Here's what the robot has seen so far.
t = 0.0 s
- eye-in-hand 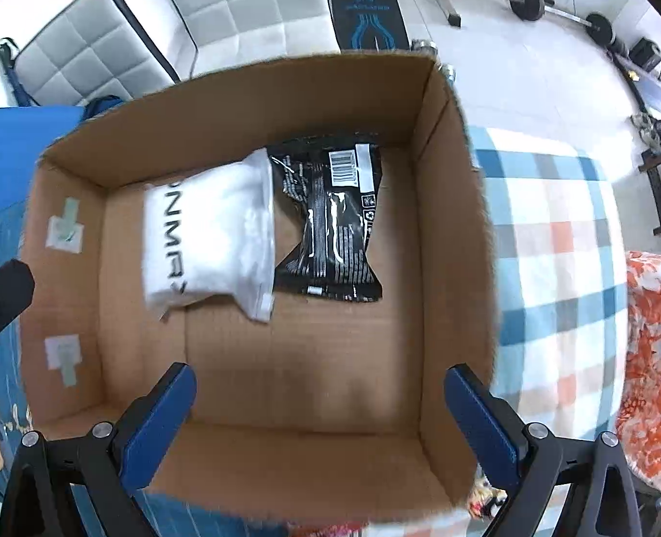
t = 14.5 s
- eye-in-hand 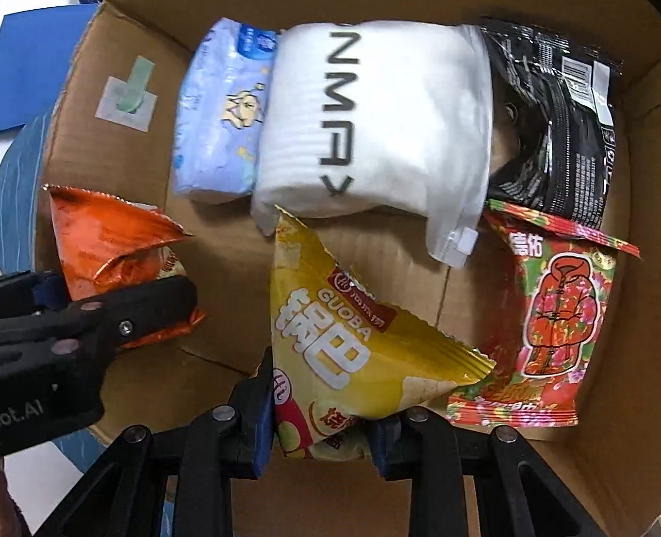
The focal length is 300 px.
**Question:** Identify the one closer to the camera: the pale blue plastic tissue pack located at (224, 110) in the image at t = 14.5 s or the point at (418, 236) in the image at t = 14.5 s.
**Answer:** the pale blue plastic tissue pack located at (224, 110) in the image at t = 14.5 s

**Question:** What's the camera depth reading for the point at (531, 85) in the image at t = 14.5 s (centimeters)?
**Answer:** 10 cm

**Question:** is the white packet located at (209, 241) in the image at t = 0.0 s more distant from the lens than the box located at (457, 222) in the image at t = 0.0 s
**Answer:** yes

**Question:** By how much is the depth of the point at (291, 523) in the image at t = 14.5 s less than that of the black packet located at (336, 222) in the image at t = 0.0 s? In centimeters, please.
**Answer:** 12 cm

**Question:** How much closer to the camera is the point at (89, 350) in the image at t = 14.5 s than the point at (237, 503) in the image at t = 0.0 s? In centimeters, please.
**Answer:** 5 cm

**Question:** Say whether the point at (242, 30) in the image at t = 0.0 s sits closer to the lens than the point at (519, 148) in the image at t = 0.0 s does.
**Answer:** no

